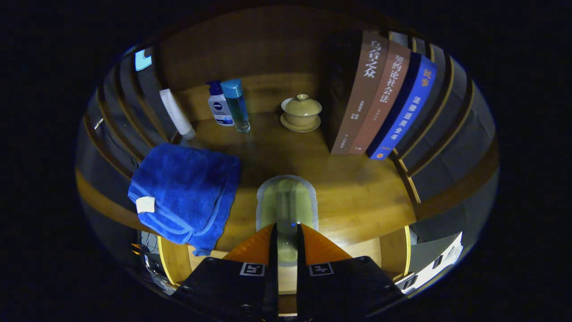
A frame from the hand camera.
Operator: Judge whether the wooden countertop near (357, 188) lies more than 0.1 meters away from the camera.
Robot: Yes
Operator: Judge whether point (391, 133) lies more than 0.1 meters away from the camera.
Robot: Yes
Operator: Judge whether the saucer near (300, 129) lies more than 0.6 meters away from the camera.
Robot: No
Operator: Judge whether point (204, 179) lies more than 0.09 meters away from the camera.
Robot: Yes
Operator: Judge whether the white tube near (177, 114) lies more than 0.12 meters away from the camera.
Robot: Yes
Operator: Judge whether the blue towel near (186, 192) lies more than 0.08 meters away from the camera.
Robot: Yes
